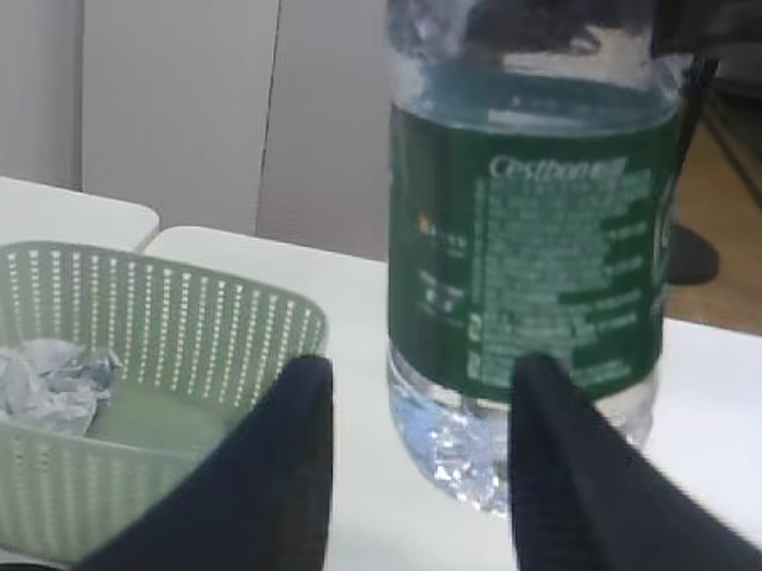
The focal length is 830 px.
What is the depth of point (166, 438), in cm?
48.7
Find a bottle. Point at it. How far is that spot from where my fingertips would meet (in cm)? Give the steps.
Where the fingertips would meet: pixel (424, 414), depth ~ 12.0 cm
Bottle: pixel (533, 156), depth ~ 16.4 cm
Forward = object depth - fingertip depth = 16.4 - 12.0 = 4.4 cm
Right of the fingertips ~ 2.2 cm
Down from the fingertips ~ -3.9 cm
Distance = sqrt(forward**2 + right**2 + down**2) = sqrt(4.4**2 + 2.2**2 + (-3.9)**2) = 6.3 cm
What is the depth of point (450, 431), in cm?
18.8
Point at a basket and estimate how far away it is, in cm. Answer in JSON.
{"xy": [201, 340], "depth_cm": 51.5}
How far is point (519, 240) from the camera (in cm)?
16.9
